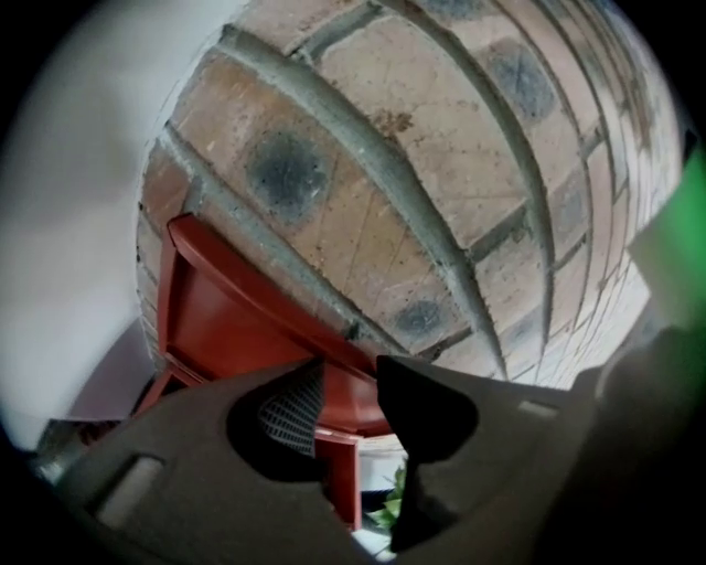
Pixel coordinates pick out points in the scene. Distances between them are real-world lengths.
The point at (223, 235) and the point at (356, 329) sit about 3.8 in from each other.
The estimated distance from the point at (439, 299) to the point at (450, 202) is 2.2 in.
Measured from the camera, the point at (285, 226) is 2.9 in away.
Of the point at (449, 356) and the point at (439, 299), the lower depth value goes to the point at (439, 299).
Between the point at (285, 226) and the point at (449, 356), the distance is 6.2 in.
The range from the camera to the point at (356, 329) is 4.2 in.
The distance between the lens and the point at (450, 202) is 2.5 in.
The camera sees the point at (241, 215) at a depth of 2.8 in.
